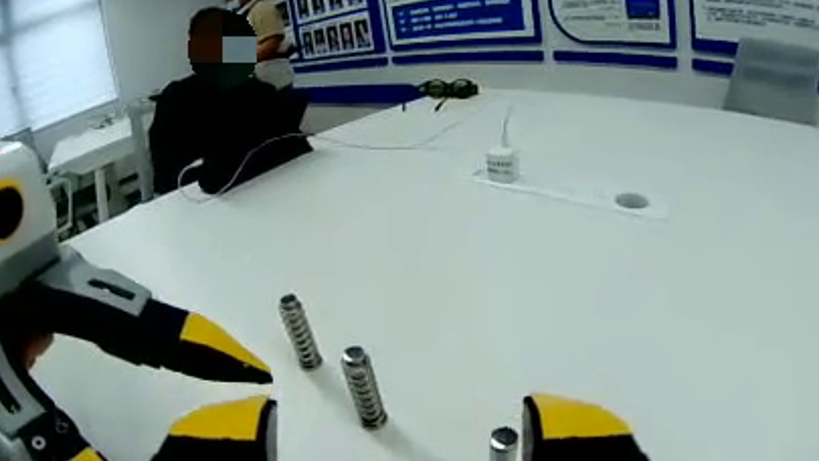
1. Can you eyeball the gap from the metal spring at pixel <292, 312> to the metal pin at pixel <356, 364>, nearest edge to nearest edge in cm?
6.2
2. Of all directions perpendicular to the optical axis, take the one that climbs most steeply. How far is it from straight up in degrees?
27
